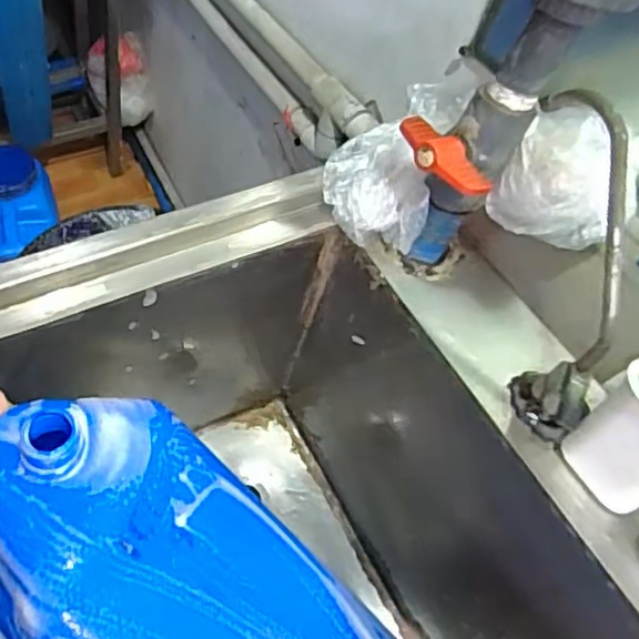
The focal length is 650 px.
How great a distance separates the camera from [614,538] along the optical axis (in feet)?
1.787

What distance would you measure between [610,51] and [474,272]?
22.0cm

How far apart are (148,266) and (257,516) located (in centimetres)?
22.1

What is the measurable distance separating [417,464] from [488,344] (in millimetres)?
344

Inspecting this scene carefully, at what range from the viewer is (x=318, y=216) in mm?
639

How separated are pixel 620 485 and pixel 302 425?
0.507 m

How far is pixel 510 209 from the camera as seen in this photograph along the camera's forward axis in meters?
0.565

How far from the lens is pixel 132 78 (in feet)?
5.156

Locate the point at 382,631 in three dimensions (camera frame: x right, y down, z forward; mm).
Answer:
(33, 212, 531)

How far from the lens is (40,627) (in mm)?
358

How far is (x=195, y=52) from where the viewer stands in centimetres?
135.5

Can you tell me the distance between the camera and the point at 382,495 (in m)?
0.920

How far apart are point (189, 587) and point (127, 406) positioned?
0.363 feet

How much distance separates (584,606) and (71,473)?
1.265 feet

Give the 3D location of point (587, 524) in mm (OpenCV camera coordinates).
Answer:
(174, 132, 546)

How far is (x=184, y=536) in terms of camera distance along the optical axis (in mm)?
417

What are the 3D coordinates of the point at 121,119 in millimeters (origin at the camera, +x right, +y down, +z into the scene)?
(-538, -547, 1654)

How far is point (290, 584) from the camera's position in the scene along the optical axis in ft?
1.552
